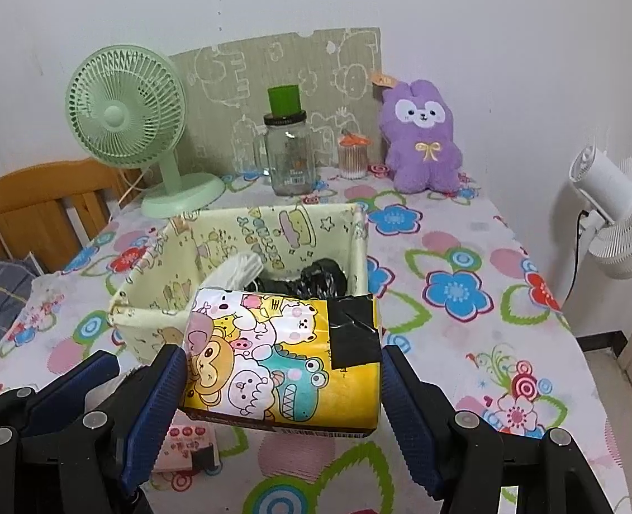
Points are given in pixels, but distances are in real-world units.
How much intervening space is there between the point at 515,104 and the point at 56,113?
1.068 m

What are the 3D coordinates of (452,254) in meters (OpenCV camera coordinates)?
(0.174, -0.004, 0.416)

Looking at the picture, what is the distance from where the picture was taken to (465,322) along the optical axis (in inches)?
12.58

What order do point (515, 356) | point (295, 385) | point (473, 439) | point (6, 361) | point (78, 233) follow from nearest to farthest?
point (473, 439)
point (295, 385)
point (515, 356)
point (6, 361)
point (78, 233)

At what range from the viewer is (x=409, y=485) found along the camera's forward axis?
7.78 inches

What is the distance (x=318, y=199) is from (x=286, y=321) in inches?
18.31

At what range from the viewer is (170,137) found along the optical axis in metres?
0.489

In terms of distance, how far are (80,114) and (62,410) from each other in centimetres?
52.5

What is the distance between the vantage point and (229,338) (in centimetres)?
11.9

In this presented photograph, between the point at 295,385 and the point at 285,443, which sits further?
the point at 285,443

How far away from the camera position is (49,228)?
2.611 ft

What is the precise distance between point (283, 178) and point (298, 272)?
0.251 metres

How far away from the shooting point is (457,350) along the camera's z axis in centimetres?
29.4

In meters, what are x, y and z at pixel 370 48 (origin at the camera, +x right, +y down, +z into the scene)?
(0.113, -0.392, 0.562)

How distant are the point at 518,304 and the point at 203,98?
0.660 m

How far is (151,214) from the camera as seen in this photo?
0.591m

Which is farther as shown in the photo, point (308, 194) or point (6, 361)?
point (308, 194)

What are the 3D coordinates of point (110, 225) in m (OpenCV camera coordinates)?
(-0.399, -0.063, 0.584)

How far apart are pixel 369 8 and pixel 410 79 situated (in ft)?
0.527

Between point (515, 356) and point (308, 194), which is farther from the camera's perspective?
point (308, 194)

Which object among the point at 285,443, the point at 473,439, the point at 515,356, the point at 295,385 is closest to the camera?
the point at 473,439

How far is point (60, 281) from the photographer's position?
1.441ft

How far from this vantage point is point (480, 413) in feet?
0.765
